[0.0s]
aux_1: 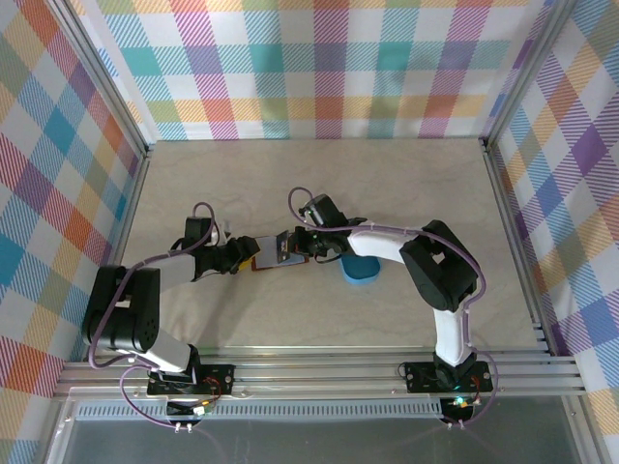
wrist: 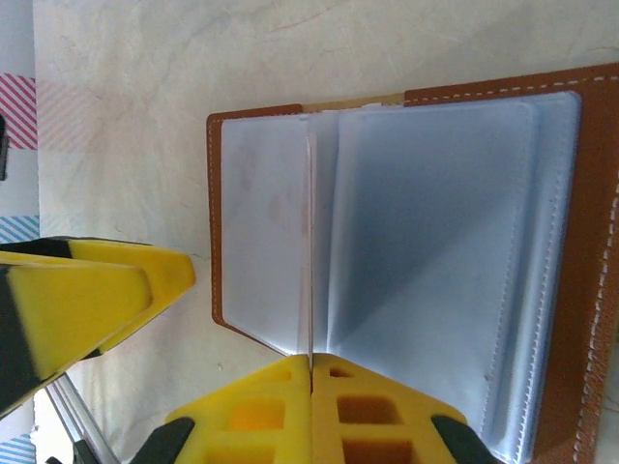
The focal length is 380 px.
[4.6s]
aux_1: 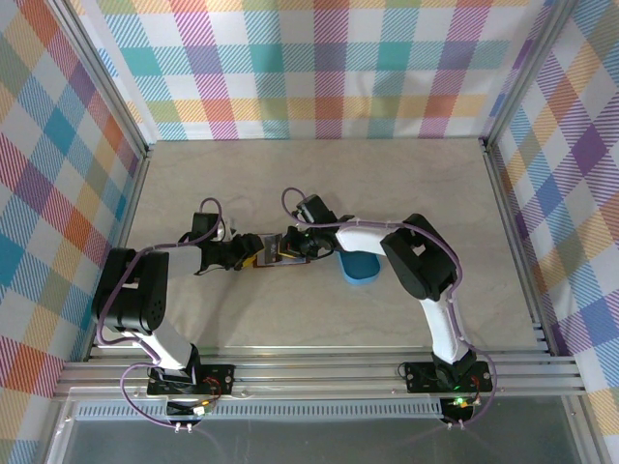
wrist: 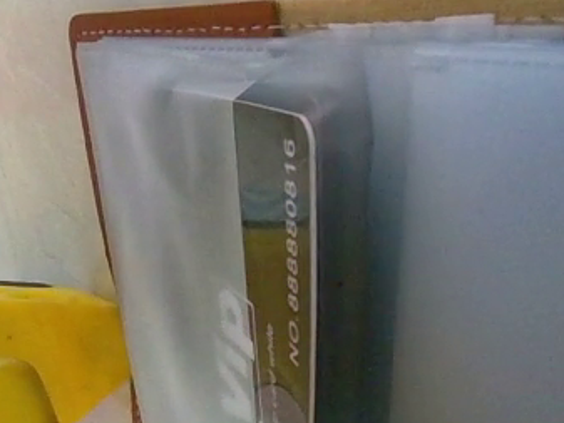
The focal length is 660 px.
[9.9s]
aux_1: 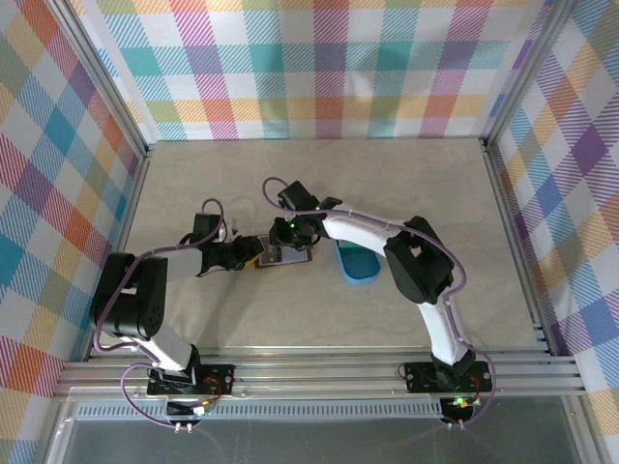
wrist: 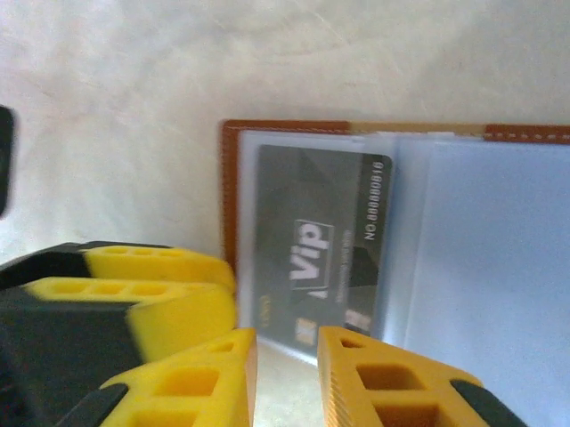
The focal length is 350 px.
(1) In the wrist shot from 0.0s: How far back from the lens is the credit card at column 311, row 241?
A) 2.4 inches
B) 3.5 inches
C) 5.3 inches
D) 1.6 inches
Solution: C)
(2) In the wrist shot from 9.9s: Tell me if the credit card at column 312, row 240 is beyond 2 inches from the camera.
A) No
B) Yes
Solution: B)
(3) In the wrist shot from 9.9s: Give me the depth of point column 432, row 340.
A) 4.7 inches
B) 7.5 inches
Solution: A)
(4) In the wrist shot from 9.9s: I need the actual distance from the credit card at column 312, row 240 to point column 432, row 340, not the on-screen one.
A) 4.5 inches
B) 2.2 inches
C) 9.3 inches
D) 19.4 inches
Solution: B)
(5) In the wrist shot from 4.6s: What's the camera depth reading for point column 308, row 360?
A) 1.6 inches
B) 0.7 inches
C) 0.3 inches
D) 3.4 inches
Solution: D)
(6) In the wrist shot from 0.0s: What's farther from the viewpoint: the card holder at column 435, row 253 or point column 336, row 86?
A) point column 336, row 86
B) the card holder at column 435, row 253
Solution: A)
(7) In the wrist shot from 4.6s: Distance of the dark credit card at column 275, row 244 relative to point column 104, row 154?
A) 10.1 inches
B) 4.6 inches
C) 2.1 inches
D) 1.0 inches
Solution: C)
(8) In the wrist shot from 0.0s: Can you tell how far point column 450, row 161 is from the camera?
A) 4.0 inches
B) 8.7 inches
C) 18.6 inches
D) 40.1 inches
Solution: A)
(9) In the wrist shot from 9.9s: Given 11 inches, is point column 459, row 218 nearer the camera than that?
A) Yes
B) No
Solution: A)
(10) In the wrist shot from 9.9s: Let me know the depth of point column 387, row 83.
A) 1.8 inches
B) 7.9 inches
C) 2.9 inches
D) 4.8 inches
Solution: D)
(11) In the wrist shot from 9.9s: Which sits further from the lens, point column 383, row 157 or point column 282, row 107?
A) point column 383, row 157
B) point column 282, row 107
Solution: B)
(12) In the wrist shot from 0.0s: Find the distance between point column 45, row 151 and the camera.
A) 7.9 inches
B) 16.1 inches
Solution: B)
